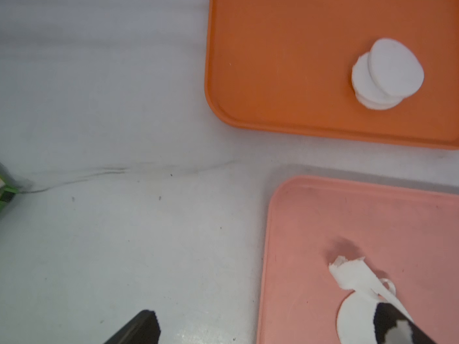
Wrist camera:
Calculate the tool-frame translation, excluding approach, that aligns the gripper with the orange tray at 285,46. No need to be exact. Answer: Right: 4 centimeters, up: 11 centimeters
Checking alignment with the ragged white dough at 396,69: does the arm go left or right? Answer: Right
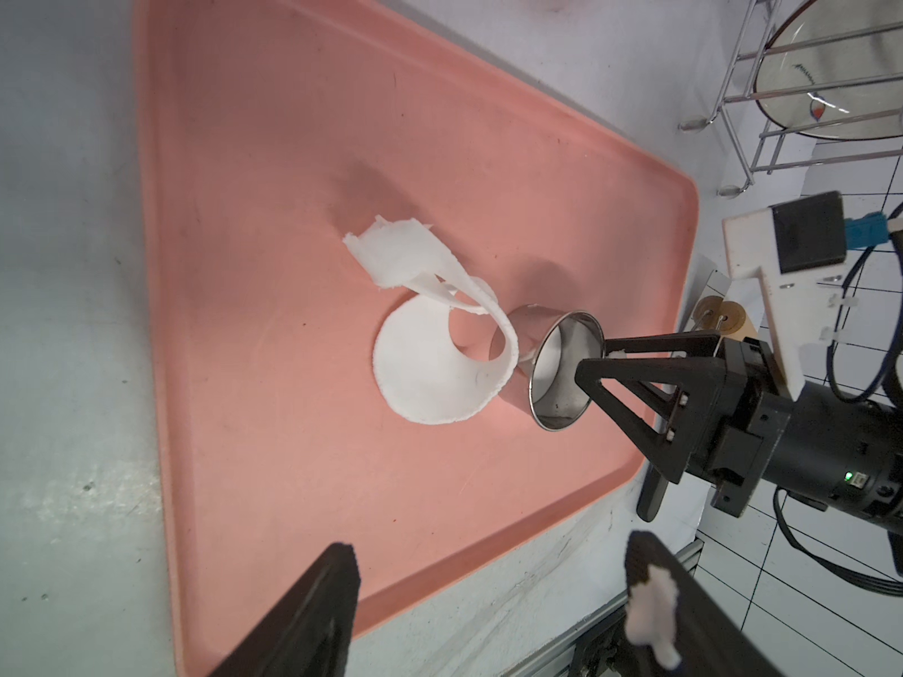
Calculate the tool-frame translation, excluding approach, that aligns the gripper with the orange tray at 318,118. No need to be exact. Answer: Left: 6 centimeters, up: 9 centimeters
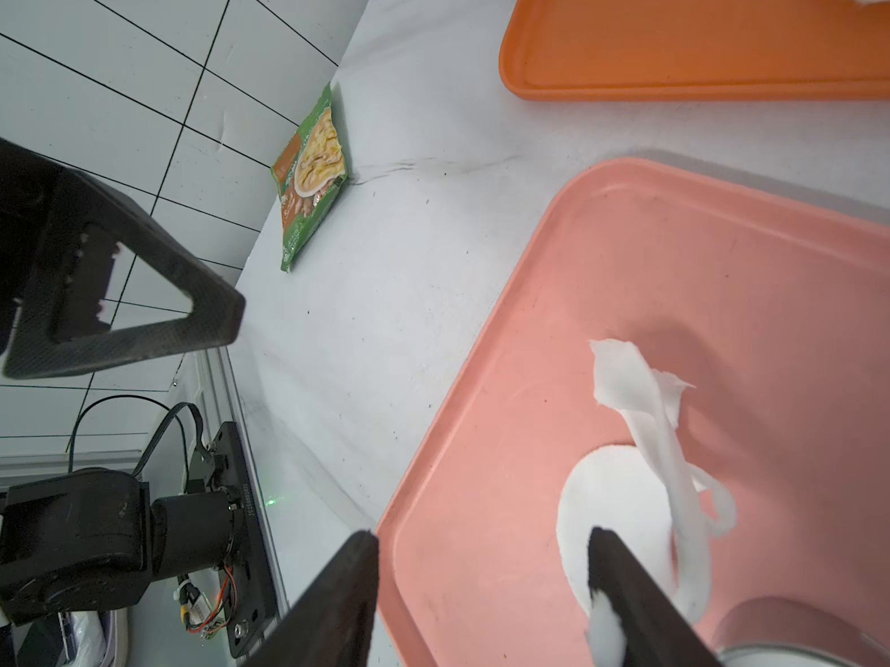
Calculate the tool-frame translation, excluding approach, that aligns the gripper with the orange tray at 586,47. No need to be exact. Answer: Right: 6 centimeters, up: 13 centimeters
